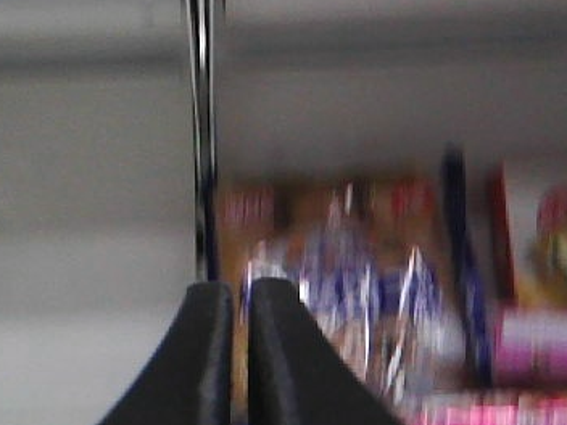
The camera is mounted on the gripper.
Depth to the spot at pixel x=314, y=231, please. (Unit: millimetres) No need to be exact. 581 millimetres
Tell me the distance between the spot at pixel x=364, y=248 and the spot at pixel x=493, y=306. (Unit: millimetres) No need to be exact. 116 millimetres
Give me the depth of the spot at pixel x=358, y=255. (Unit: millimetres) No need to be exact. 578 millimetres
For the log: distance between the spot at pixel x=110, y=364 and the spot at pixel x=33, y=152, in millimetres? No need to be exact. 183 millimetres
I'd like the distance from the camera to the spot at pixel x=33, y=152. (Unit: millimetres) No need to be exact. 641 millimetres
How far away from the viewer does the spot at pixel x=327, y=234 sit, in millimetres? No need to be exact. 581 millimetres
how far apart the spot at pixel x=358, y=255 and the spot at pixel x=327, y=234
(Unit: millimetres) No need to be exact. 26 millimetres
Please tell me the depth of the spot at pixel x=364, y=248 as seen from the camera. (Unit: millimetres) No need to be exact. 580 millimetres
